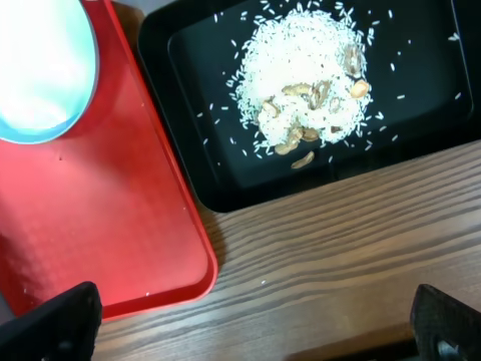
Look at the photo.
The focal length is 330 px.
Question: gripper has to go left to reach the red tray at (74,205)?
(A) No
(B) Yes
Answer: B

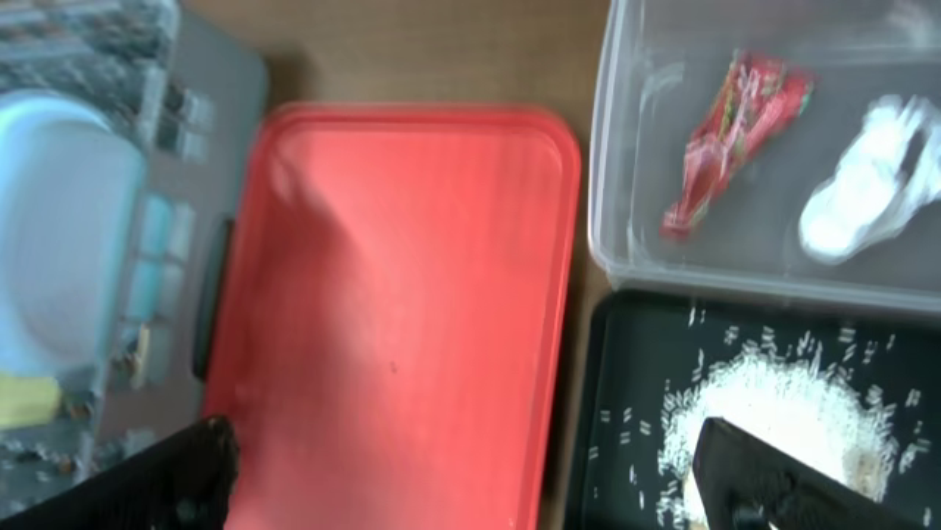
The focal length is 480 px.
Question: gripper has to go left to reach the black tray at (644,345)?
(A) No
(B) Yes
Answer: A

